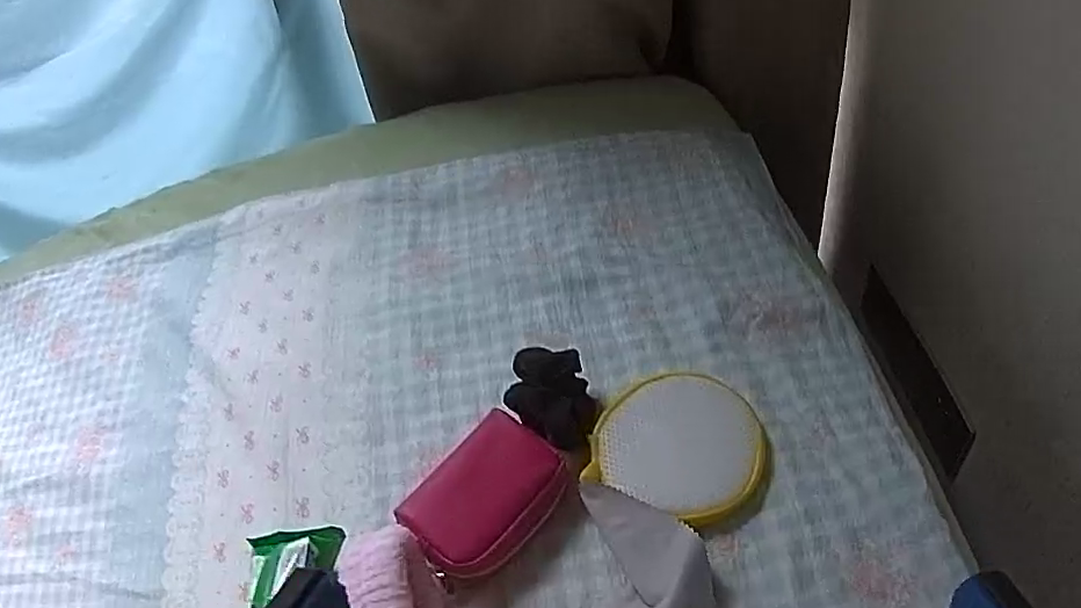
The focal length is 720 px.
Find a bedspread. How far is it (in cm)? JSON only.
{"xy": [78, 440], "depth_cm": 49.3}
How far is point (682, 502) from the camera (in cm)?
42.2
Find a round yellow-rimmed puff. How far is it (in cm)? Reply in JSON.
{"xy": [684, 444], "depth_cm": 44.4}
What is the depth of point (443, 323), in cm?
54.4
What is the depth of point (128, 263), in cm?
62.3
